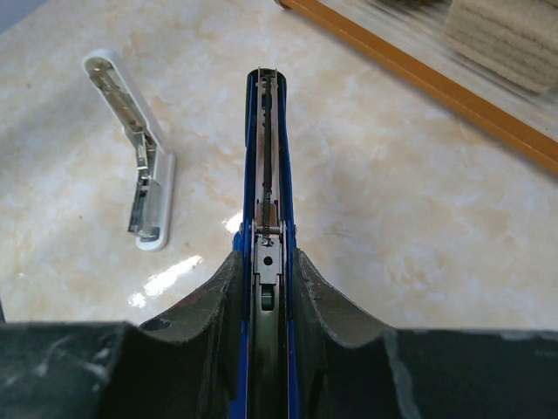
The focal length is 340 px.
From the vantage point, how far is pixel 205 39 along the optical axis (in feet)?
1.339

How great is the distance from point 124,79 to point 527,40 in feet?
1.025

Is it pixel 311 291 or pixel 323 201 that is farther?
pixel 323 201

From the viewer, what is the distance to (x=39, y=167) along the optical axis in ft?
1.316

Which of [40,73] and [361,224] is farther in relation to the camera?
[40,73]

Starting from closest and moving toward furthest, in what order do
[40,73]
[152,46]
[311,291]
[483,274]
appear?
[311,291]
[483,274]
[152,46]
[40,73]

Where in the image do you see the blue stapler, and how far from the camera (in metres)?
(268, 148), 0.175 metres

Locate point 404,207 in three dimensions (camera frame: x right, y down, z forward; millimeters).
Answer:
(104, -4, 283)

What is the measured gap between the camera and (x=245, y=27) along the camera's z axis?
399mm

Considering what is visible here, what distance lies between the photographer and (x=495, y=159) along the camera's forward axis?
27.9cm

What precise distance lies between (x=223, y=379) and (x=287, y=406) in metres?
0.049

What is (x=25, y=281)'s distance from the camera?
34.9 centimetres

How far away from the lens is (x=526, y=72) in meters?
0.264

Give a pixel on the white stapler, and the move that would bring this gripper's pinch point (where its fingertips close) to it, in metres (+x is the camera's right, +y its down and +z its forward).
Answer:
[139,161], offset (-0.128, -0.067, 0.171)

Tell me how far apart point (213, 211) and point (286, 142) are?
16.1 centimetres

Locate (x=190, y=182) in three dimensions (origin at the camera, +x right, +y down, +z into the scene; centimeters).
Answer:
(-8.8, -3.0, 34.2)

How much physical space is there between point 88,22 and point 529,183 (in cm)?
56.8

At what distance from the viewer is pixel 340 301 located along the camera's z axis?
0.300 ft

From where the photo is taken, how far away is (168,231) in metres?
0.328
